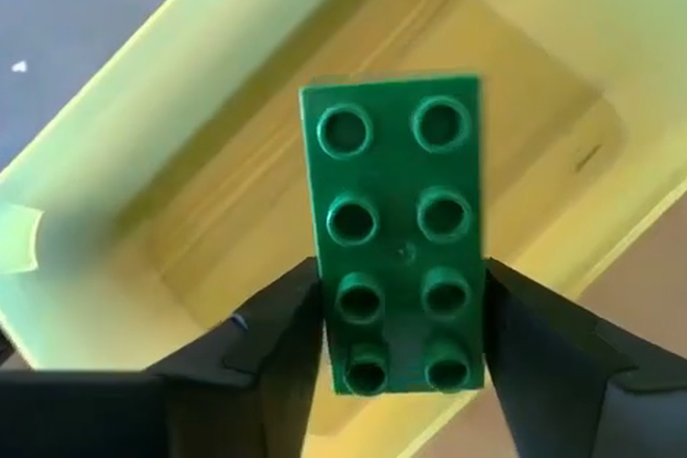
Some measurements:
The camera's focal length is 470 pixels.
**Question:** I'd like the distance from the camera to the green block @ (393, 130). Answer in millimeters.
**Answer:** About 84 millimeters

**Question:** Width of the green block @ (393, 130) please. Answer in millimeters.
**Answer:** About 31 millimeters

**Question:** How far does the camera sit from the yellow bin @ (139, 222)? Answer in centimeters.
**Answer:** About 18 centimeters

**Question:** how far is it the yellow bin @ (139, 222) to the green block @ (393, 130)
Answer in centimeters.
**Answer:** About 14 centimeters

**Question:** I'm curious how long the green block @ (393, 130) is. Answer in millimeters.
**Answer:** About 61 millimeters

